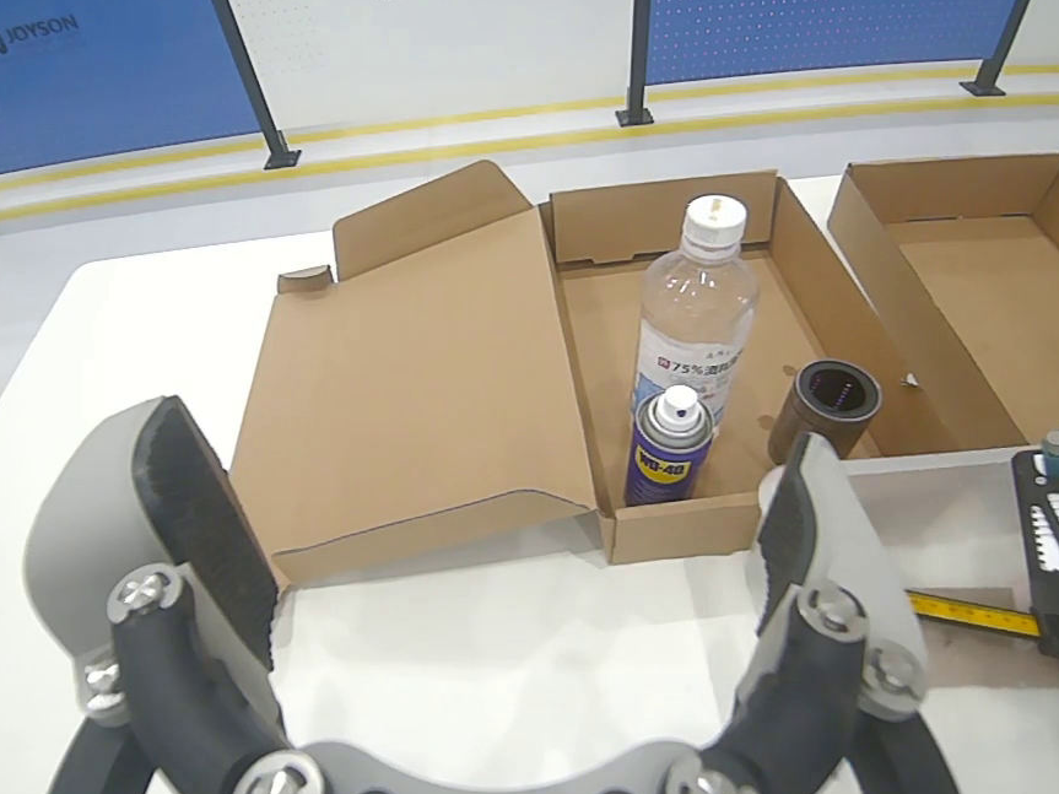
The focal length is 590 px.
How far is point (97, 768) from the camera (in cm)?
7.5
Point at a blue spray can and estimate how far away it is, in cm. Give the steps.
Location: (673, 426)
Opposite edges: (632, 442), (707, 452)
Span in pixels = √((707 − 632)² + (452 − 442)²) = 76 px
Physical span ≈ 4.1 cm
Depth = focal length × physical span ÷ span in pixels = 590 × 4.1 ÷ 76 = 31.8 cm
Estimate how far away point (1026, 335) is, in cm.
45.8
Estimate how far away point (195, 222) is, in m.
2.190
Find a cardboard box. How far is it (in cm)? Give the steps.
Location: (438, 394)
Opposite edges: (254, 380), (889, 341)
Span in pixels = √((889 − 254)² + (380 − 341)²) = 636 px
Physical span ≈ 49.0 cm
Depth = focal length × physical span ÷ span in pixels = 590 × 49.0 ÷ 636 = 45.5 cm
